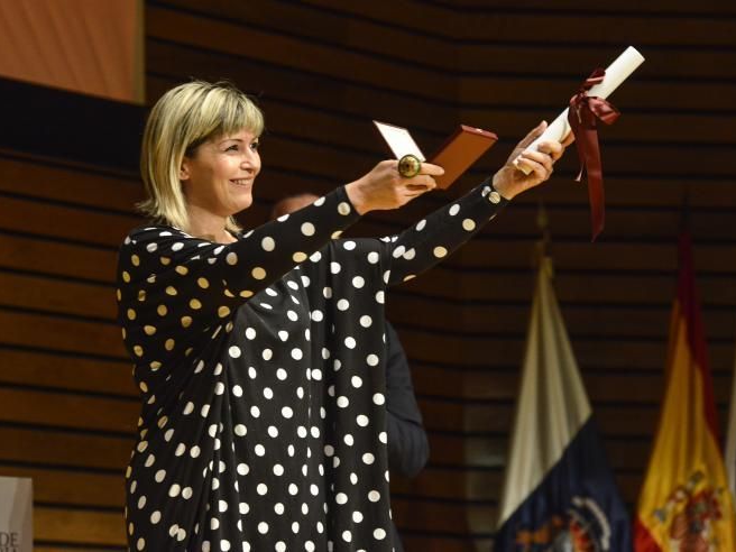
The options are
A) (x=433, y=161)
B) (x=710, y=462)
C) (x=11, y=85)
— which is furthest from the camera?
(x=710, y=462)

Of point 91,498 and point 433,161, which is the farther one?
point 91,498

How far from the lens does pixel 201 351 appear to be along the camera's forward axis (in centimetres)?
446

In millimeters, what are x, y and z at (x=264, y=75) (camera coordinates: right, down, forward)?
(-377, -727, 10424)

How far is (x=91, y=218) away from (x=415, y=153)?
5.56m

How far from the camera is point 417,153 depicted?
409 centimetres

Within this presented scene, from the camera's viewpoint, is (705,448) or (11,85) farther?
(705,448)

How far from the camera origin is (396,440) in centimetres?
764

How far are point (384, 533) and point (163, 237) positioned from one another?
1.90 ft

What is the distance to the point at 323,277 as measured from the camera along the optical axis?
4.76 metres

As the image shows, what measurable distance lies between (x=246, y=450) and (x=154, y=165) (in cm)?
58

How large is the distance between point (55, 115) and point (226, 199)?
4.26 meters

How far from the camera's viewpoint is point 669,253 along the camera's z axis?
11257mm

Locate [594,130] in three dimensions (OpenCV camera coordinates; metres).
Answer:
(0.36, -0.23, 4.57)

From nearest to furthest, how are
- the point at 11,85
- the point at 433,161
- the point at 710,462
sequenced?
1. the point at 433,161
2. the point at 11,85
3. the point at 710,462

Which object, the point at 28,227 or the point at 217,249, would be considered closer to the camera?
the point at 217,249

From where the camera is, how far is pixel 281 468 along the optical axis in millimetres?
4411

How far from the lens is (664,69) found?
1143 centimetres

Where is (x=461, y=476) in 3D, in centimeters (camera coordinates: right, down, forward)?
(36, 77, 1104)

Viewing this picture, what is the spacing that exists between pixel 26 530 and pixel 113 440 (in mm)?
4014

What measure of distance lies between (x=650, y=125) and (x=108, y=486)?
304 cm

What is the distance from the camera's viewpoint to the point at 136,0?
29.0ft

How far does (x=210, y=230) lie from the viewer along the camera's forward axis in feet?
15.6
